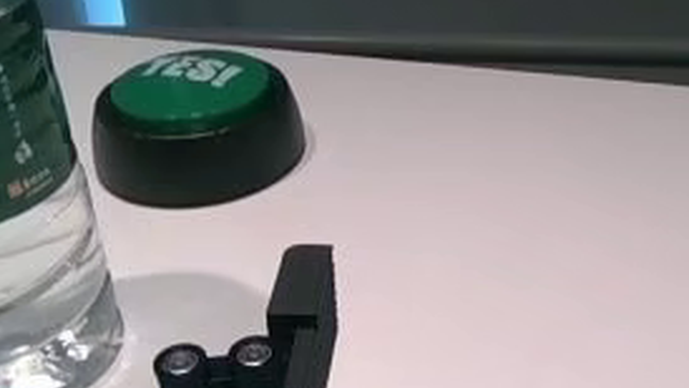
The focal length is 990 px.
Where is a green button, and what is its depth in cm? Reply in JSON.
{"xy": [184, 91], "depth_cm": 39.3}
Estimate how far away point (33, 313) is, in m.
0.28
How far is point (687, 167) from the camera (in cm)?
41.2
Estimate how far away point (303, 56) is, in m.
0.51
